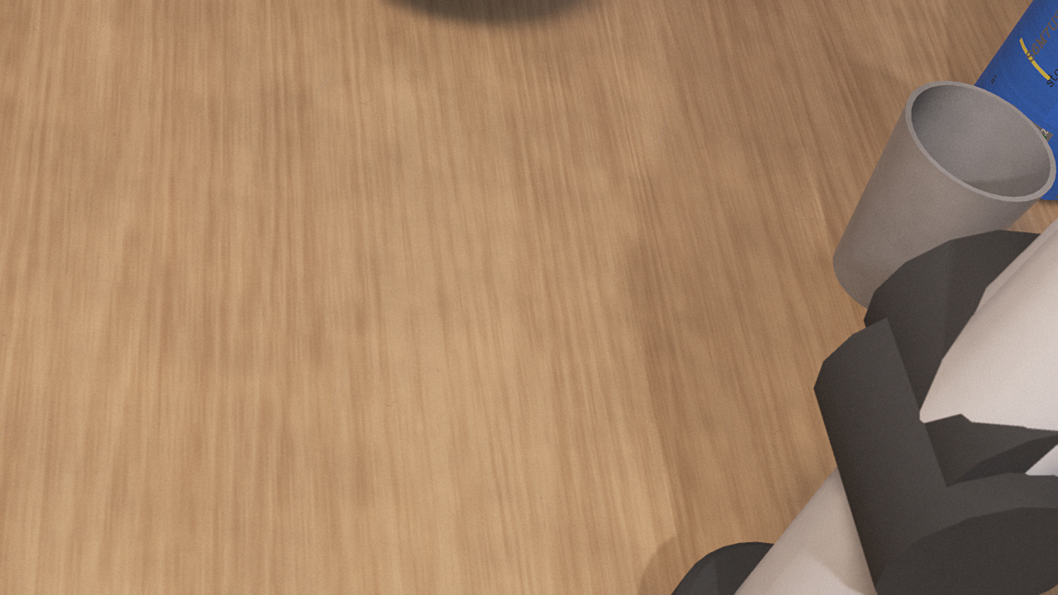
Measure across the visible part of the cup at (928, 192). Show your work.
Real size ≈ 12.2 cm
Edge pixels: (839, 282), (1014, 106)
Size in the image = sqrt((1014 - 839)^2 + (282 - 106)^2) = 248 px
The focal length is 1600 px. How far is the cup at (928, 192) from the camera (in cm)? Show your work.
Depth = focal length * real size / size in the image = 1600 * 12.2 / 248 = 78.7 cm
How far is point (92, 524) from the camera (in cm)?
61.2
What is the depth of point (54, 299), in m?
0.67
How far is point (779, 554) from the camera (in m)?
0.59
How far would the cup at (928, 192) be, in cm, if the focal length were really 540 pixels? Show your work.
Depth = focal length * real size / size in the image = 540 * 12.2 / 248 = 26.6 cm
